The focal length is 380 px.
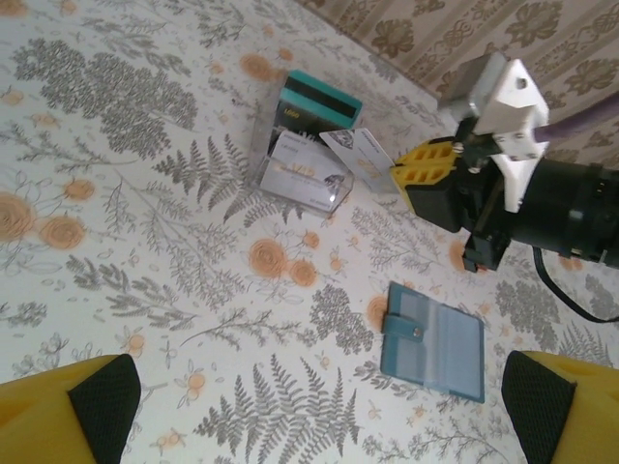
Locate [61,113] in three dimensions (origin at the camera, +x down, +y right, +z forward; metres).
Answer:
(-0.104, -0.219, 0.324)

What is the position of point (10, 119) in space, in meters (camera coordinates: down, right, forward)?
(-0.092, -0.246, 0.303)

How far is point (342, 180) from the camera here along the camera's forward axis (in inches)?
16.31

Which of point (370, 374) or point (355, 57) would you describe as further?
point (355, 57)

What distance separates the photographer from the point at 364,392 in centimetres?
38.1

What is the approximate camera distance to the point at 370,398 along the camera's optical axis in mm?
383

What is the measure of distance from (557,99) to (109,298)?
71.0cm

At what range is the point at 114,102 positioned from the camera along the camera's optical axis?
35.1cm

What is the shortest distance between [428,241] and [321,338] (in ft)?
0.707

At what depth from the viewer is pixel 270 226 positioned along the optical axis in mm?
391

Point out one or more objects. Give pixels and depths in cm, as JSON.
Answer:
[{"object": "card", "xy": [354, 154], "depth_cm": 33.9}]

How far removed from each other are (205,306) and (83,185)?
14.5 cm

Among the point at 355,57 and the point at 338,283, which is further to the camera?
the point at 355,57

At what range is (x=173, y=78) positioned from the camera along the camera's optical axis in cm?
39.1

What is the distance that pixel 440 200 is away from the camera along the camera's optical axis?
0.858ft

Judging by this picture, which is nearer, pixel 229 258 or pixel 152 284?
pixel 152 284

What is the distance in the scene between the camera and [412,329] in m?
0.421

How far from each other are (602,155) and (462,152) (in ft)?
2.250
